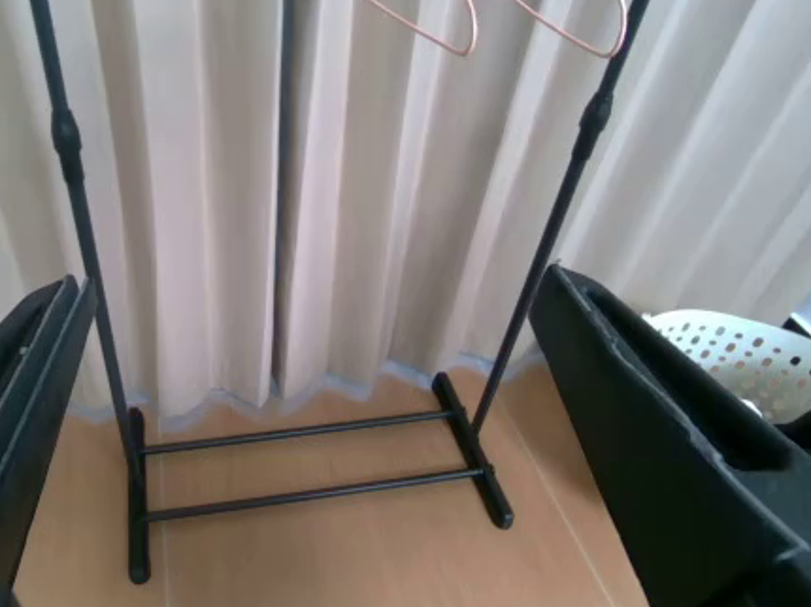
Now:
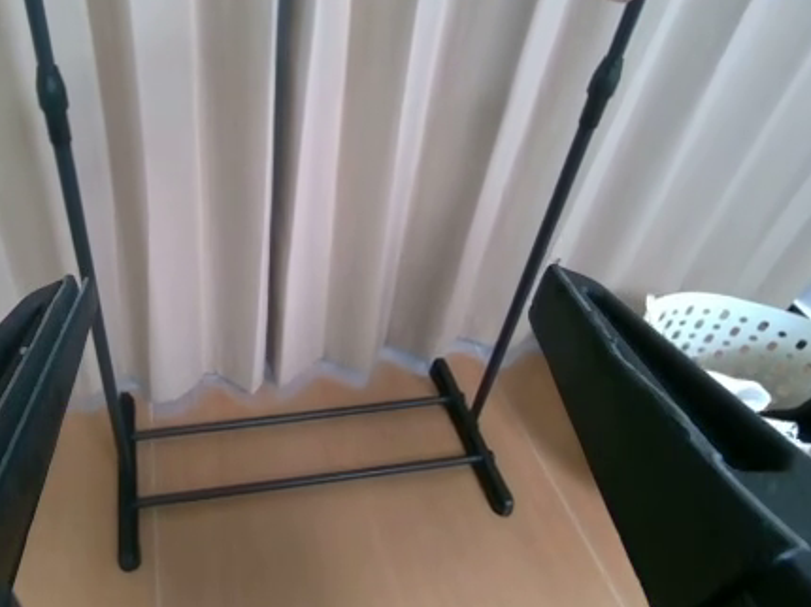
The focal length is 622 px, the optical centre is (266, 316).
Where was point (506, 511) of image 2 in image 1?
[506, 524]
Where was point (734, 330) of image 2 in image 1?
[730, 346]
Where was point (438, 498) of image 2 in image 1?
[439, 511]
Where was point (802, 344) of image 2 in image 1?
[796, 360]
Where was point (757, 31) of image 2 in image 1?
[747, 58]
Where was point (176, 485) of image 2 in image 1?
[184, 500]
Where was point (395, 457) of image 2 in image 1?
[397, 470]
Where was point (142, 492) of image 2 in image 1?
[151, 507]
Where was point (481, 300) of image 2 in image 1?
[482, 316]
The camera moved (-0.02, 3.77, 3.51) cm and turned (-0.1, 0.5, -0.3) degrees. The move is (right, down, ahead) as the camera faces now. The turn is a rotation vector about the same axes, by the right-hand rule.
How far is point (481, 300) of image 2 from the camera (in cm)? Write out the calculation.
In image 1: (482, 316)
Lens distortion: small
With the camera's turn undone = (482, 316) rotated by (0.1, -0.5, 0.3) degrees = (476, 316)
Disparity in y = 316 - 300 = 16 px
Pixels from centre = 316 - 316 = 0 px
Depth = (focal length * move down - pixels from centre * move ahead) / disparity = (622 * 3.77 - 0 * 3.51) / 16 = (2344.94 - 0) / 16 = 2344.94 / 16 = 146.6 cm
